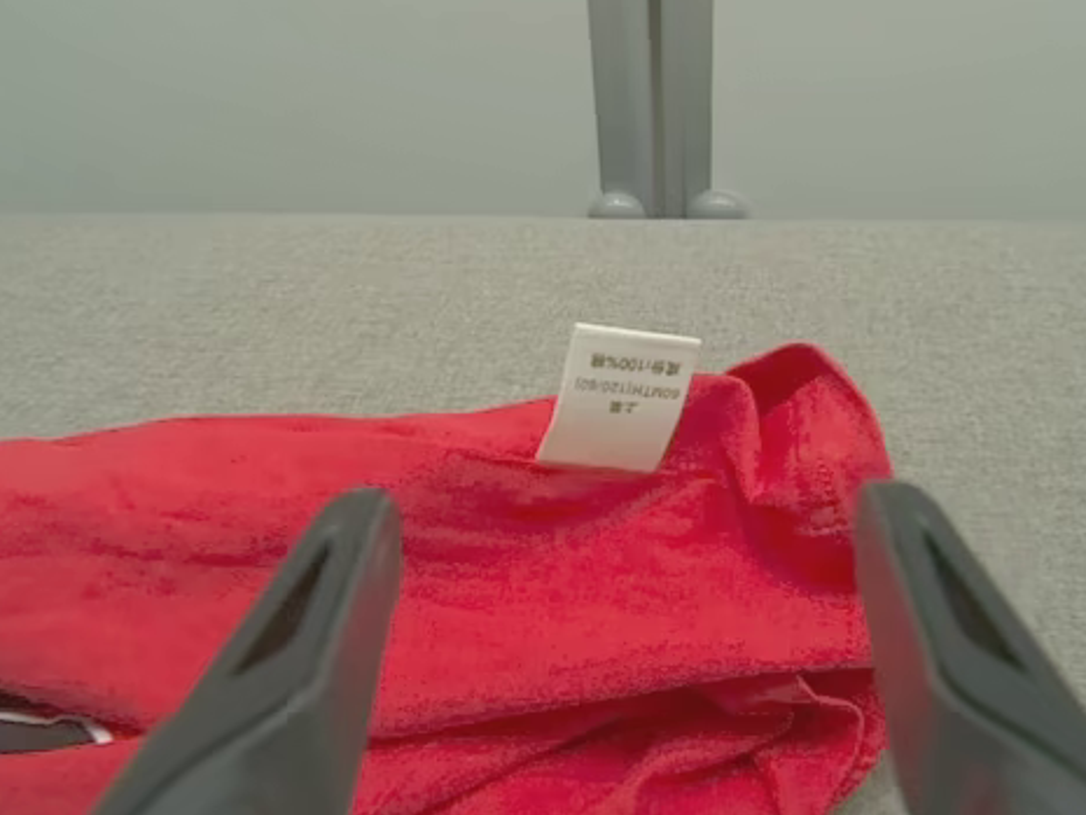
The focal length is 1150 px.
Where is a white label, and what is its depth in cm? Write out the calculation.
Location: (622, 393)
Endpoints: (560, 383), (679, 418)
Apparent span = √((679 - 560)² + (418 - 383)²) = 124 px
Real span ≈ 2.5 cm
Depth = focal length · real span / apparent span = 1150 · 2.5 / 124 = 23.2 cm
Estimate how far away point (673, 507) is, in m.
0.239
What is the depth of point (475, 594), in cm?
23.5
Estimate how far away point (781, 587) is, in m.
0.229
